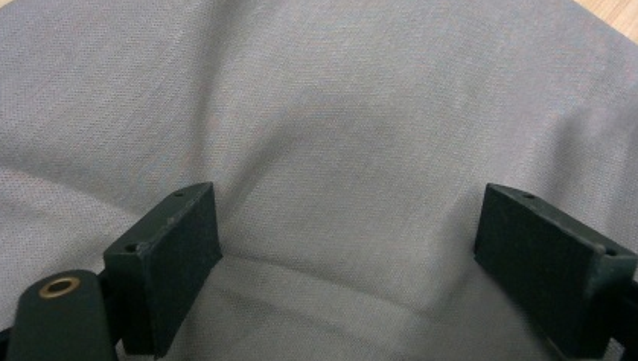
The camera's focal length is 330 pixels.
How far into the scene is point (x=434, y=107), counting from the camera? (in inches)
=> 4.9 in
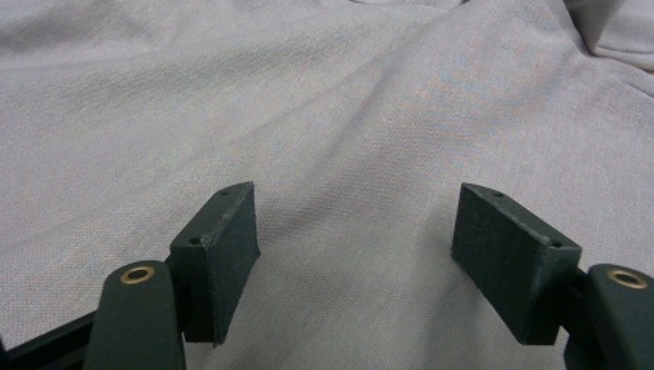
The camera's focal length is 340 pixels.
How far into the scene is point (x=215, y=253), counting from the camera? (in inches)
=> 2.6 in
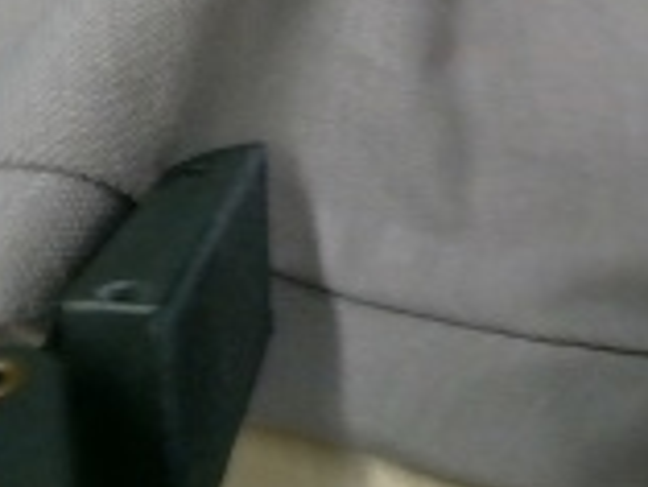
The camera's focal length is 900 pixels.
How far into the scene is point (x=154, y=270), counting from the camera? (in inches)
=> 2.7 in
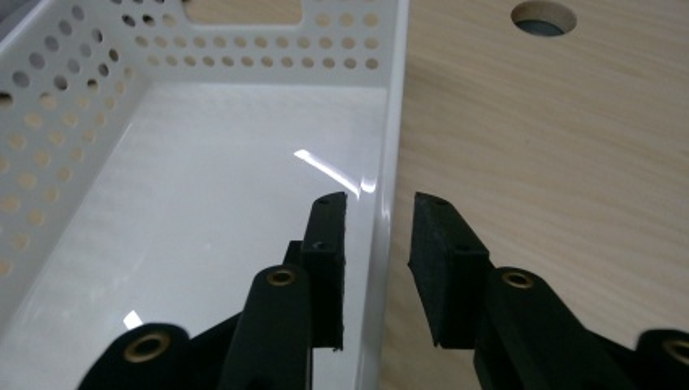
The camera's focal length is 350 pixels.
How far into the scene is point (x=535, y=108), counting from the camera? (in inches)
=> 9.4 in
